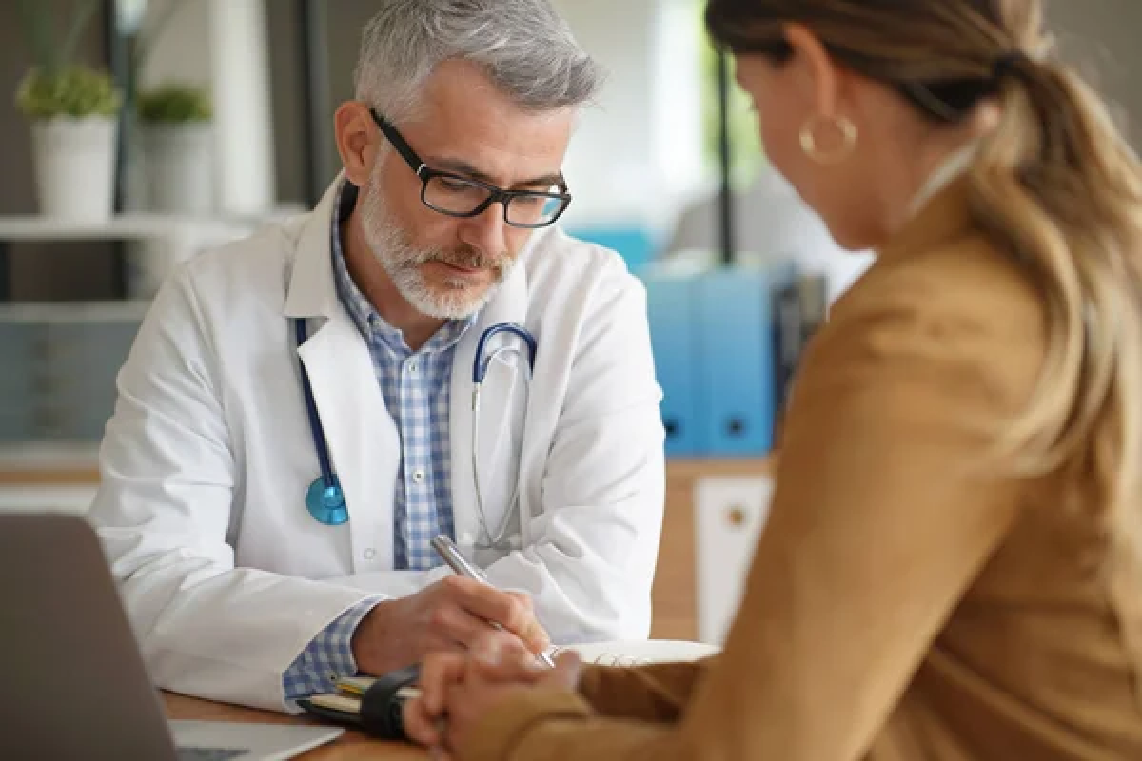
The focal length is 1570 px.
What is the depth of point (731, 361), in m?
3.227
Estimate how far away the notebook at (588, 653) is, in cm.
147.7
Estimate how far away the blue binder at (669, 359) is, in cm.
321.5
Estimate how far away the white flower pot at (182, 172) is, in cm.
356.1
